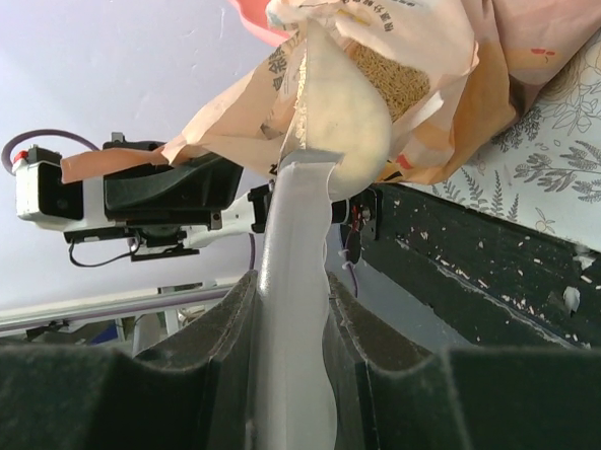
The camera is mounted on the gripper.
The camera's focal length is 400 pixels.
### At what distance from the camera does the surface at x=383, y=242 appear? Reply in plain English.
The surface at x=383, y=242 lies at roughly 526 mm from the camera.

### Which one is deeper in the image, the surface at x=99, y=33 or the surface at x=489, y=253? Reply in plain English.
Given the surface at x=489, y=253 and the surface at x=99, y=33, the farther one from the lens is the surface at x=99, y=33.

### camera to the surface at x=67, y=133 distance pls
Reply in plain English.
The camera sees the surface at x=67, y=133 at a depth of 760 mm.

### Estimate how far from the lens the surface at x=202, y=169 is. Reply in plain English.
The surface at x=202, y=169 sits 296 mm from the camera.

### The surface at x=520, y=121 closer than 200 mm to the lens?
no

